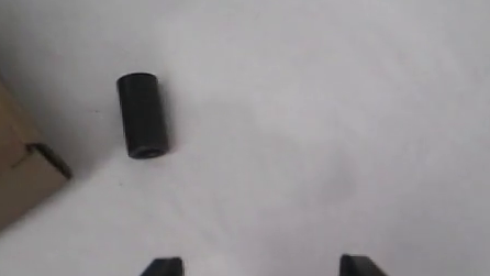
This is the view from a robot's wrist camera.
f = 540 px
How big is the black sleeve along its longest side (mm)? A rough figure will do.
40
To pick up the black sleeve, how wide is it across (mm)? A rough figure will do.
20
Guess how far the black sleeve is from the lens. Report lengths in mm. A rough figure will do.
249
